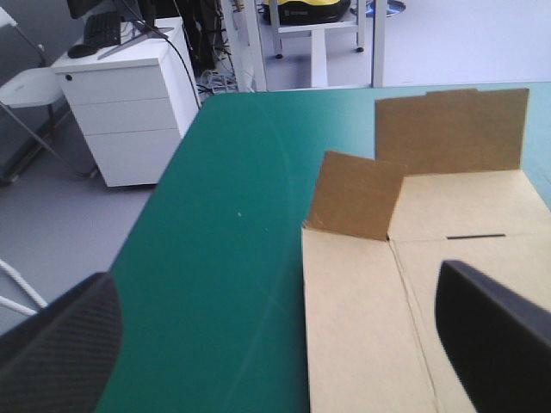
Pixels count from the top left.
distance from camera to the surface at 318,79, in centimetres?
236.9 centimetres from the camera.

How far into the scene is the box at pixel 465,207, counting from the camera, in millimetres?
It's about 486 millimetres away.

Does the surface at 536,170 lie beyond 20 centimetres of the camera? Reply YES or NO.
YES

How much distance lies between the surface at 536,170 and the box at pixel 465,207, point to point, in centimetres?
Close to 11.8 centimetres.

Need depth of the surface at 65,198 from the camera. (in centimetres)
Roughly 190.6 centimetres.

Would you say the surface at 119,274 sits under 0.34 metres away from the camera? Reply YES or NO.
NO

